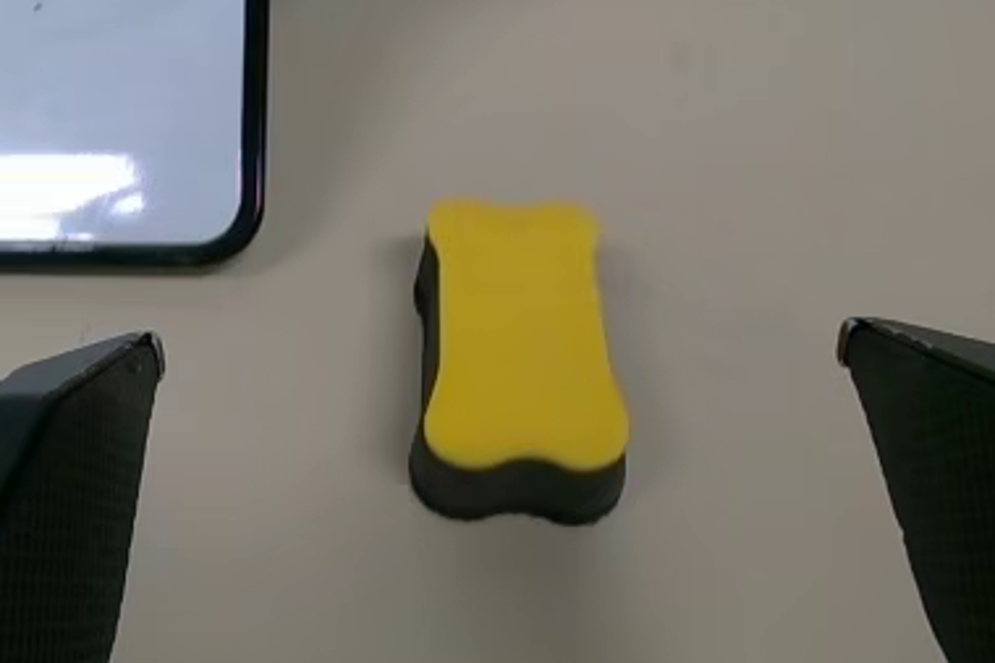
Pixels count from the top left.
The true width of the yellow dark-based eraser at (522, 433) is 3 centimetres.
The distance from the camera to the yellow dark-based eraser at (522, 433) comes out to 18 centimetres.
